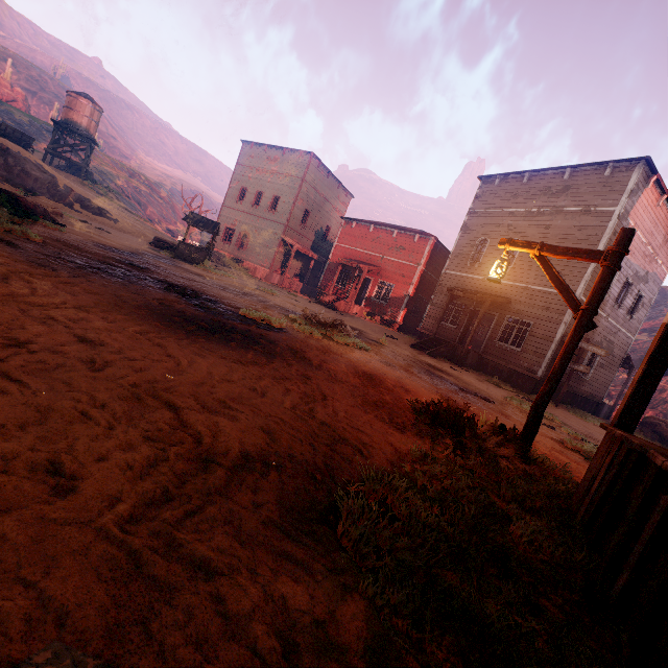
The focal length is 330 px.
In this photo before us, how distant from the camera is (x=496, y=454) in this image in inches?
144

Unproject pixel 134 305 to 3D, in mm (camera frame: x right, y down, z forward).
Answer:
(-2878, -413, 4809)

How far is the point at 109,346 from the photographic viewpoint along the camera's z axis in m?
3.07

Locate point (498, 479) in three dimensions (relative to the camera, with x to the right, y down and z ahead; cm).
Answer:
(178, 158, 361)

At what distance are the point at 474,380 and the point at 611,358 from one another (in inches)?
448

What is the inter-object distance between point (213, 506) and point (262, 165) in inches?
1286

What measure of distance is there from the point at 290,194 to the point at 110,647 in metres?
30.0

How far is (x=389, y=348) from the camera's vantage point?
1273 cm

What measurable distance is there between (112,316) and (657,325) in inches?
2195

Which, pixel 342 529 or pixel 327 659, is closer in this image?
pixel 327 659

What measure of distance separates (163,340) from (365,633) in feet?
11.1

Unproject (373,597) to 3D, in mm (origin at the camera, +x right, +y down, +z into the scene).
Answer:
(176, 1184, 1500)

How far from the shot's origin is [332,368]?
5766 mm

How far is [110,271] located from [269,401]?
5358mm

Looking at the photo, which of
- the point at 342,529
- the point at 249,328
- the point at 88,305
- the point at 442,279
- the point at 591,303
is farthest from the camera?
the point at 442,279

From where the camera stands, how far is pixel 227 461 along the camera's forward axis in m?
2.04

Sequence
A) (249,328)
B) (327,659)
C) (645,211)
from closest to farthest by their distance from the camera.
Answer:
(327,659) < (249,328) < (645,211)

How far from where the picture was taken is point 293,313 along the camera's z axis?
1120 cm

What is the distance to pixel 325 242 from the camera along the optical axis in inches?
1328

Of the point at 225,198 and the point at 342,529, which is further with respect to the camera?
the point at 225,198

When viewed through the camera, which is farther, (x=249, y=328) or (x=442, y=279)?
(x=442, y=279)

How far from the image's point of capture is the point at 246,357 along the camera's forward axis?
4.42 metres

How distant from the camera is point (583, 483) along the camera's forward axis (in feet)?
11.2
